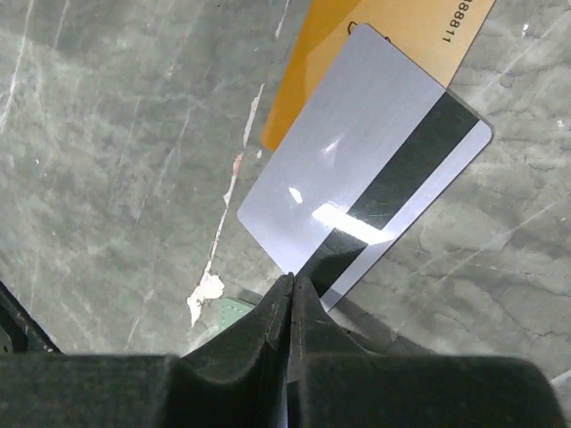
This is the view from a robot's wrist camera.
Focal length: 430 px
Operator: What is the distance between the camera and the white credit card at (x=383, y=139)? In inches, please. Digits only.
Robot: 5.2
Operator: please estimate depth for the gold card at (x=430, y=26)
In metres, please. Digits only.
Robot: 0.119
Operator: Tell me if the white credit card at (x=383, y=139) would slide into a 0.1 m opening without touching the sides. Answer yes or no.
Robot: Yes.
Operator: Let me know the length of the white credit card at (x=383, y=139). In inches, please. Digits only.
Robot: 3.4
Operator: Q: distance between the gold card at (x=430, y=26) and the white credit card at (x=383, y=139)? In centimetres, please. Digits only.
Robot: 3.4
